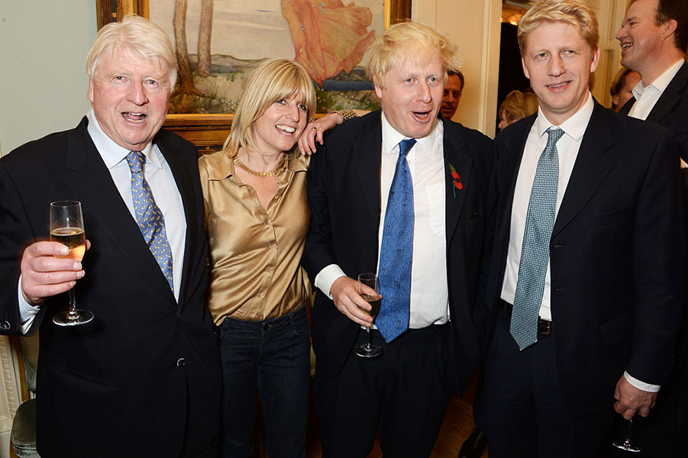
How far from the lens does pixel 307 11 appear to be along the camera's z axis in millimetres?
3443

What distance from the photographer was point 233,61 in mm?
3150

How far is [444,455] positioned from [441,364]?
1.29 m

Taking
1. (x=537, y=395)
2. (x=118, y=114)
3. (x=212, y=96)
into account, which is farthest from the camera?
(x=212, y=96)

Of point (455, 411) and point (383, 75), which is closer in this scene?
point (383, 75)

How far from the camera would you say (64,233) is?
4.30ft

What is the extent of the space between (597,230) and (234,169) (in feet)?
4.35

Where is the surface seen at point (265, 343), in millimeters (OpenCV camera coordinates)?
(-308, 450, 2092)

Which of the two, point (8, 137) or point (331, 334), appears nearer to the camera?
point (331, 334)

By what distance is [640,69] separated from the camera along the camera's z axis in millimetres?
3051

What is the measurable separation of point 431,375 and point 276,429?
0.72 meters

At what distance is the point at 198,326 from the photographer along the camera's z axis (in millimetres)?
1775

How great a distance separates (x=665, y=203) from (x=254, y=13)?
8.12 feet

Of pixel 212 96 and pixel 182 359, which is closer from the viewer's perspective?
pixel 182 359

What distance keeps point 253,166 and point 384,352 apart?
883mm

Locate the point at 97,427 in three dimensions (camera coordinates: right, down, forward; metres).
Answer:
(-0.75, 0.60, 1.61)

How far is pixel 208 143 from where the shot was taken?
10.4 ft

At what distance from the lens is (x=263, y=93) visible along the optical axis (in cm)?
207

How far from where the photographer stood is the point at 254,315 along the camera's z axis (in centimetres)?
206

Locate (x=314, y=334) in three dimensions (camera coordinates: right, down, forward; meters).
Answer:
(-0.12, 0.43, 2.16)

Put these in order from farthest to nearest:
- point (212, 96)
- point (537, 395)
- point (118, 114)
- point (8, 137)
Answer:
point (212, 96) → point (8, 137) → point (537, 395) → point (118, 114)

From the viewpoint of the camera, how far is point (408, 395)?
202 cm

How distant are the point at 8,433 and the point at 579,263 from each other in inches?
116
